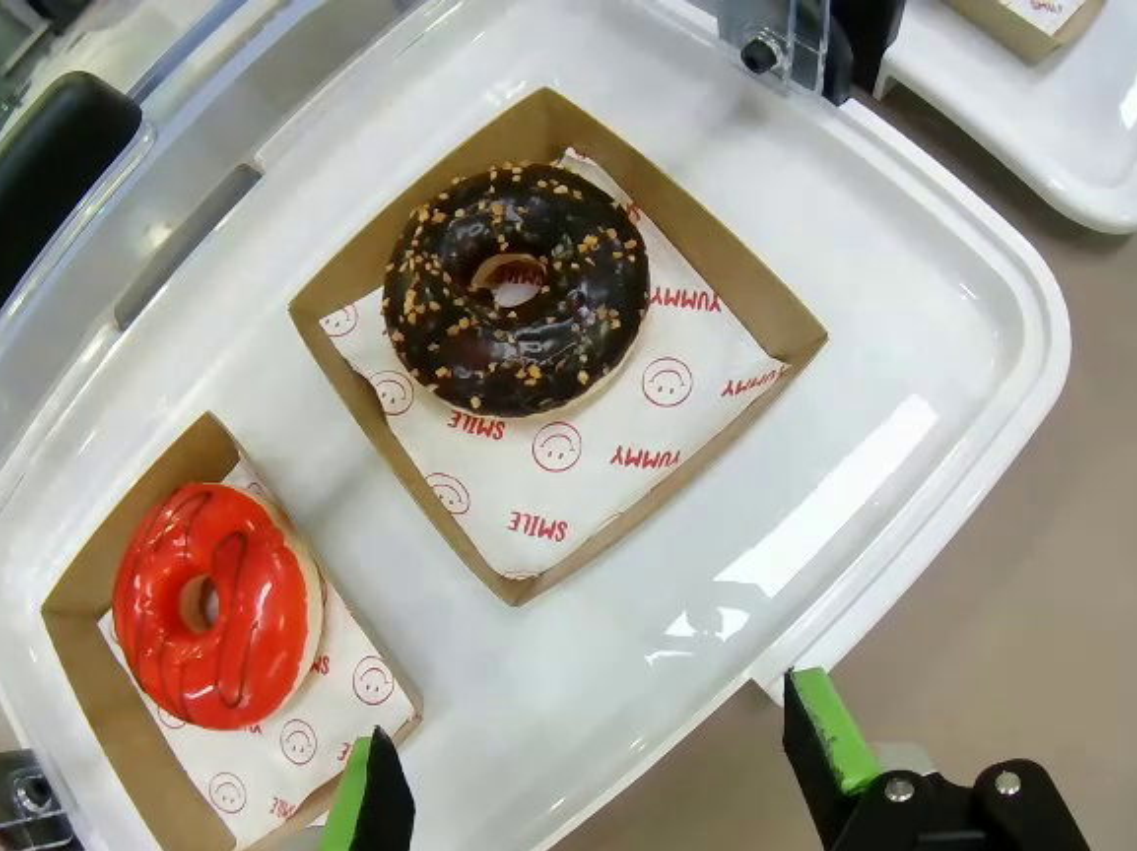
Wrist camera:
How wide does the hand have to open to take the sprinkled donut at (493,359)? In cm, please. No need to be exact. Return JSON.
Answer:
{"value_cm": 9}
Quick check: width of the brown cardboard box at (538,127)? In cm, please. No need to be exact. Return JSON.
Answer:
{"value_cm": 14}
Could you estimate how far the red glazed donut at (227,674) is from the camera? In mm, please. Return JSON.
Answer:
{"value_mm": 236}
